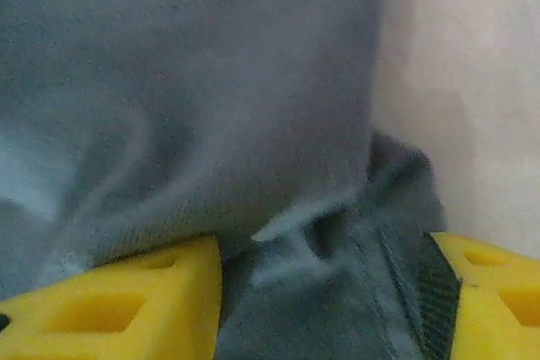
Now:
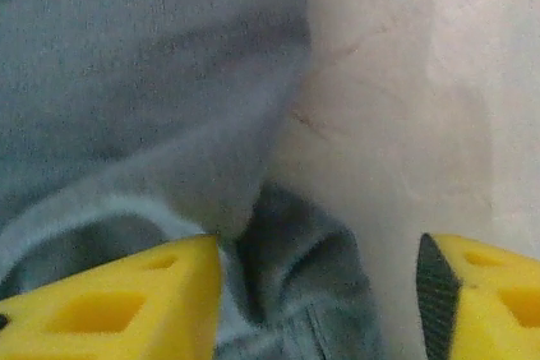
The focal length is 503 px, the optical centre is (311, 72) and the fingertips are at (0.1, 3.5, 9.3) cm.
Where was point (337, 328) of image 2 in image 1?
[406, 242]
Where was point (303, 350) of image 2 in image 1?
[370, 268]
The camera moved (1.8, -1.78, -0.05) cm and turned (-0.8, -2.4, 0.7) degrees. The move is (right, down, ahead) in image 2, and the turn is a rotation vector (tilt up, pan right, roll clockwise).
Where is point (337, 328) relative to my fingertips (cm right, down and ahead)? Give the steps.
In image 1: (406, 242)
Lens distortion: small
Corrected for the turn = (406, 242) rotated by (0.8, 2.4, -0.7) degrees = (430, 234)
Disparity in y = 234 − 328 = -94 px
Pixels from centre = 234 − 72 = 162 px
Depth = (focal length × move down − pixels from centre × move ahead) / disparity = (503 × (-1.78) − 162 × (-0.05)) / (-94) = (-895.34 − (-8.1)) / (-94) = -887.24 / (-94) = 9.4 cm
Right of the camera = (x − centre x) × depth / focal length = (337 − 311) × 9.4 / 503 = 0.5 cm
Down from the camera = (y − centre y) × depth / focal length = (328 − 72) × 9.4 / 503 = 4.8 cm
Offset = (right, down, depth) − fingertips = (0.5, 4.8, 9.4) − (0.1, 3.5, 9.3) = (0.4, 1.3, 0.1) cm
If I closed now, would that point be between the fingertips? maybe
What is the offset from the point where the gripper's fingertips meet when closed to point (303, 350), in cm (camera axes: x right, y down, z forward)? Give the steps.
In image 1: (370, 268)
Lens distortion: small
Corrected for the turn = (370, 268) rotated by (0.8, 2.4, -0.7) degrees = (393, 260)
Disparity in x = 393 − 303 = 90 px
Pixels from centre = 393 − 311 = 82 px
Depth = (focal length × move right − pixels from centre × move ahead) / disparity = (503 × 1.8 − 82 × (-0.05)) / 90 = (905.4 − (-4.1)) / 90 = 909.5 / 90 = 10.1 cm
Right of the camera = (x − centre x) × depth / focal length = (303 − 311) × 10.1 / 503 = -0.2 cm
Down from the camera = (y − centre y) × depth / focal length = (350 − 72) × 10.1 / 503 = 5.6 cm
Offset = (right, down, depth) − fingertips = (-0.2, 5.6, 10.1) − (0.1, 3.5, 9.3) = (-0.3, 2.1, 0.8) cm
If I closed now, would that point be between the fingertips? no
